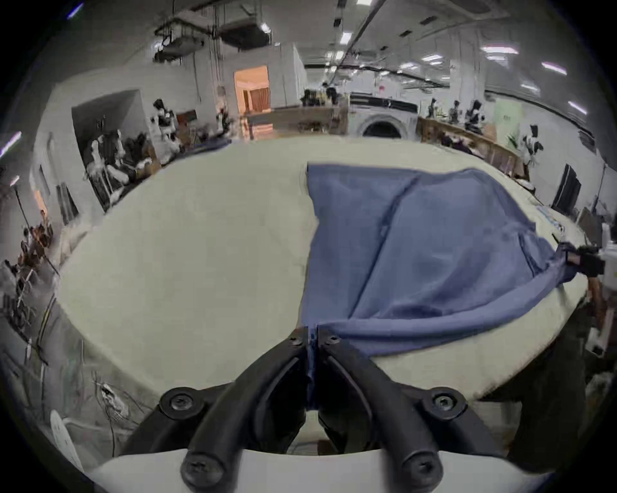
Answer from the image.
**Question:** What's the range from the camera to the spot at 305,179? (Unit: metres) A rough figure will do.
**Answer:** 0.38m

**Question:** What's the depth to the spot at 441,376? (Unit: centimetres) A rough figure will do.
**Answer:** 11cm

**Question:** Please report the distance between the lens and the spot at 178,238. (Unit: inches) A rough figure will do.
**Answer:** 10in

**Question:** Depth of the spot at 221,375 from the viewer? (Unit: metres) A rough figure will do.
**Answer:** 0.12m

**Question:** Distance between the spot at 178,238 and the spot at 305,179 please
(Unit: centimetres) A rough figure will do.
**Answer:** 27cm

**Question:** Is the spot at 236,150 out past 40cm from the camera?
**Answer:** Yes

